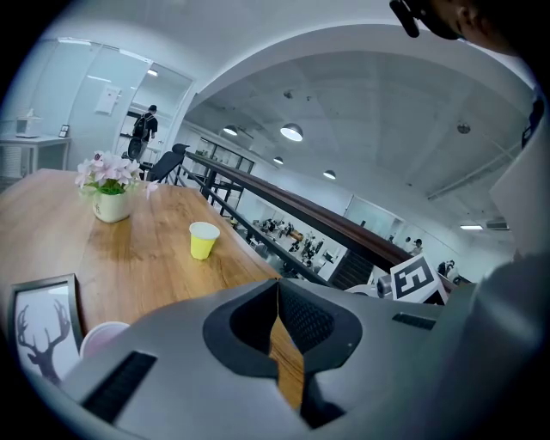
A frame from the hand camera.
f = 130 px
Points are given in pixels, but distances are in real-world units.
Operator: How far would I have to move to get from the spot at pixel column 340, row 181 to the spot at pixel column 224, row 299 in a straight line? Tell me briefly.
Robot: 5.84 m
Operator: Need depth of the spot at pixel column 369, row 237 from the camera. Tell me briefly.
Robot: Depth: 0.34 m.
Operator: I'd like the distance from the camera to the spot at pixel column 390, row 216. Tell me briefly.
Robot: Around 4.23 m.
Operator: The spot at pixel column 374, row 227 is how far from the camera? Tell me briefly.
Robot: Roughly 4.68 m from the viewpoint.
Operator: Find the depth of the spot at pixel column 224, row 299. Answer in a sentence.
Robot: The camera is 0.07 m from the spot at pixel column 224, row 299.
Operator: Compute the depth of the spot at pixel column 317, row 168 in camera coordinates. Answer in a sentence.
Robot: I'd estimate 5.31 m.
